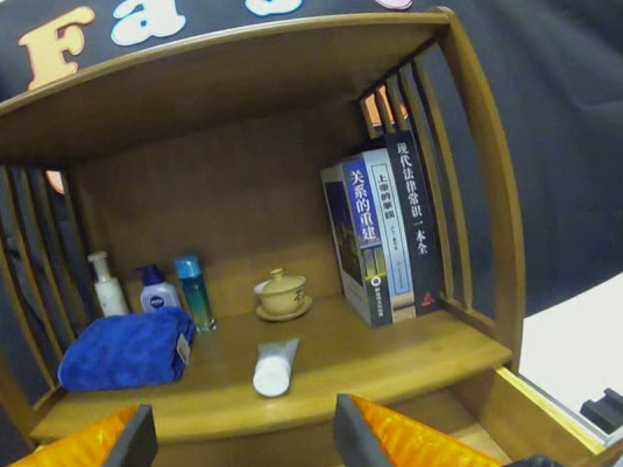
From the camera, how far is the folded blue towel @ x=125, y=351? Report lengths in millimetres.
416 millimetres

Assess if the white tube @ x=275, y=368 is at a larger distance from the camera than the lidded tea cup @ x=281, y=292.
no

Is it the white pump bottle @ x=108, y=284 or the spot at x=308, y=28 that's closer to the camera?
the spot at x=308, y=28

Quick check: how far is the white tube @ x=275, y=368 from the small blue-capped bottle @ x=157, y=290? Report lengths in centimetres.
30.0 centimetres

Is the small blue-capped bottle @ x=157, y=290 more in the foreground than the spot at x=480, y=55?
yes

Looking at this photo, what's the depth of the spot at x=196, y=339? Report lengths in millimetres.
559 millimetres

